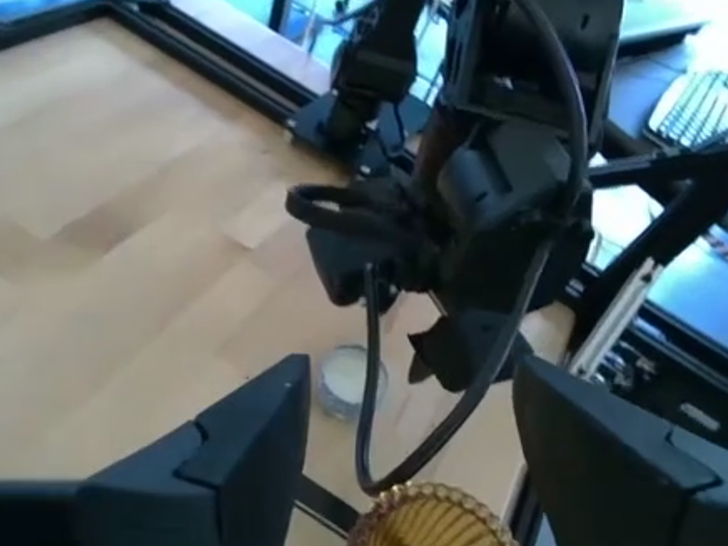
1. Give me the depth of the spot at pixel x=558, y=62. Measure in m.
approx. 0.242 metres
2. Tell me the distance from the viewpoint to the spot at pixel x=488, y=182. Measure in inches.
approx. 9.6 inches
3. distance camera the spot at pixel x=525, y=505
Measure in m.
approx. 0.461 metres
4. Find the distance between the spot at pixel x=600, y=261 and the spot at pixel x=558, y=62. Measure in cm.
approx. 51.4 centimetres
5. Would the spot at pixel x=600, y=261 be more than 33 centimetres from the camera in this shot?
yep
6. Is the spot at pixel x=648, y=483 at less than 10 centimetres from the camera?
yep
